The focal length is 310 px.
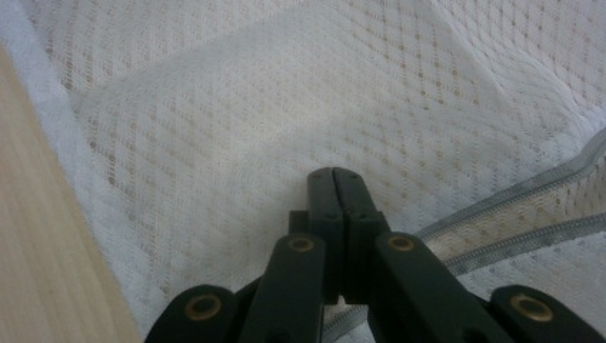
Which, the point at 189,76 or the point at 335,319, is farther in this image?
the point at 189,76

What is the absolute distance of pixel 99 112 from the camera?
12.5cm

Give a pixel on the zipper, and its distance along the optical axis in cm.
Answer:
[532, 185], 12.6 cm

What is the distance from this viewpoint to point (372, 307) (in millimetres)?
71

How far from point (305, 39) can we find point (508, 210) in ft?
0.363

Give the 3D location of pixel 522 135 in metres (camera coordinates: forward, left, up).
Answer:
(0.131, -0.094, 0.015)

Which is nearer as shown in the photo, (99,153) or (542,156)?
(99,153)

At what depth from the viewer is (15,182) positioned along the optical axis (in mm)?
109

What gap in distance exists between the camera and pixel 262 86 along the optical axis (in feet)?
0.411

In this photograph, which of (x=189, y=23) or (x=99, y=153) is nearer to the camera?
(x=99, y=153)

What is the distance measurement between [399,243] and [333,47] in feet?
0.331

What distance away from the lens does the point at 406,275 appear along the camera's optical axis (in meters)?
0.059

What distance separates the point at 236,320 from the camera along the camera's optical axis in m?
0.054

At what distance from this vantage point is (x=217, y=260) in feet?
0.328

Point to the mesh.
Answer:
(216, 120)

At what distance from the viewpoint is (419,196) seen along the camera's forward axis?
0.119 metres

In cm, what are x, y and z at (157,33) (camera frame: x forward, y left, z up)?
(13.3, 6.2, 5.9)

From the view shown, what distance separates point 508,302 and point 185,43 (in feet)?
0.469

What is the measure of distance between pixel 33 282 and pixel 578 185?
20.9 cm
